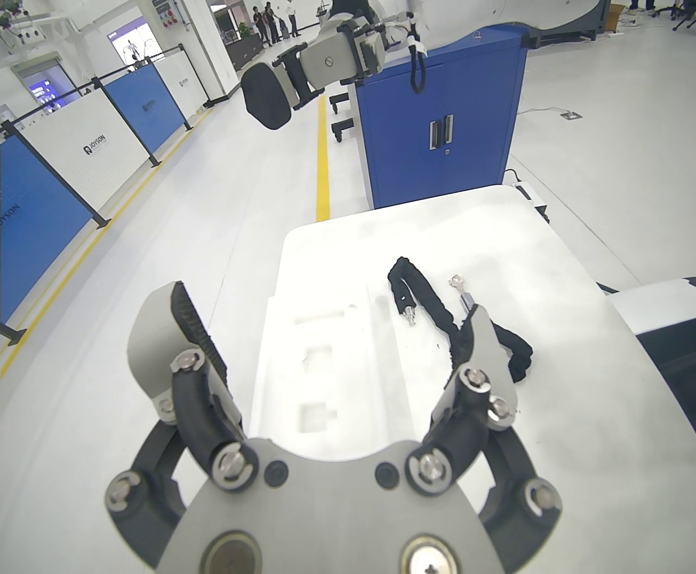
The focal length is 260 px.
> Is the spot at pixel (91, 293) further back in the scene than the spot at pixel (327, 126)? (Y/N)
N
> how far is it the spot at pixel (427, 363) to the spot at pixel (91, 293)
8.5 feet
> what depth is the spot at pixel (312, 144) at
8.7 feet
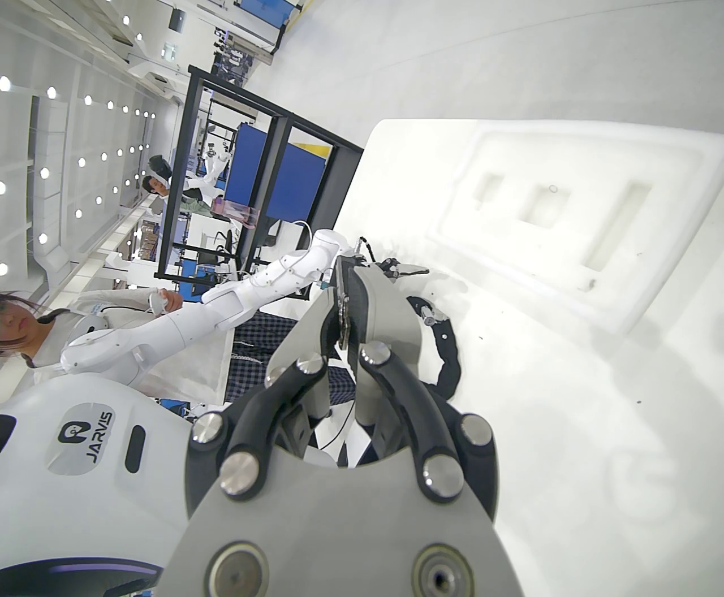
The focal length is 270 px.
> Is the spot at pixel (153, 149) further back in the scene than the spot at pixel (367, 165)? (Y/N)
Y
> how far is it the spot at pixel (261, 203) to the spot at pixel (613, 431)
3.8 feet
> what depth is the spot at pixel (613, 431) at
0.9 feet
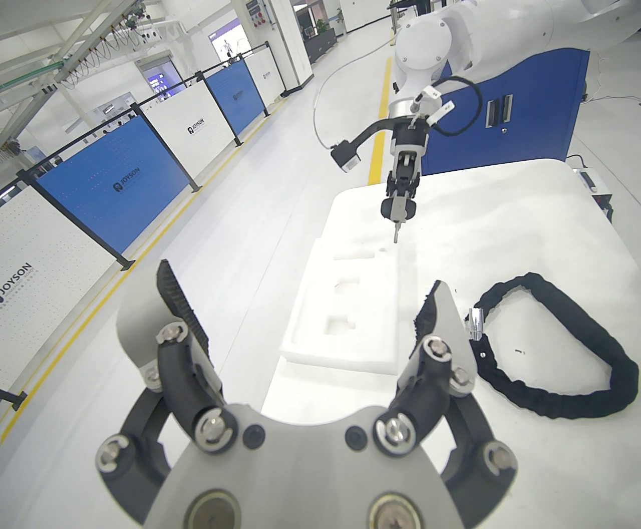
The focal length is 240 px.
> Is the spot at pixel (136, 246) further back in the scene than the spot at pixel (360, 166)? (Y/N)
Y
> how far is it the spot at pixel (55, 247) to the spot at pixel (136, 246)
2.5 feet
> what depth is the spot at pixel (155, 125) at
9.4 feet
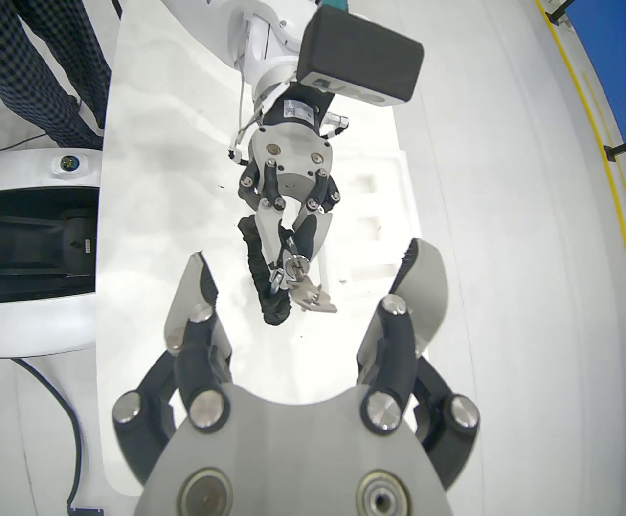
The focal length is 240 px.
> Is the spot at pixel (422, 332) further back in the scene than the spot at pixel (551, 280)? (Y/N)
N
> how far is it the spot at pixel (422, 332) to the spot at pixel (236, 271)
1.3 feet
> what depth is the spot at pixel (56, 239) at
2.0 feet
